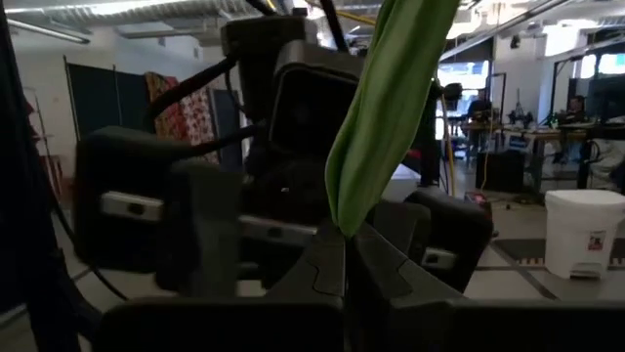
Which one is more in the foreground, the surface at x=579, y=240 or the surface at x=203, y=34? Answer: the surface at x=579, y=240
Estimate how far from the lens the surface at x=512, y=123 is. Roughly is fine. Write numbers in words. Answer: four hundred seventy-nine centimetres
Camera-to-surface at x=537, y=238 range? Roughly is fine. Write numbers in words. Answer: two hundred ninety-six centimetres
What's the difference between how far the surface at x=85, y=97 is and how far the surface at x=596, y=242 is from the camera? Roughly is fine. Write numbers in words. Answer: fifty-four centimetres
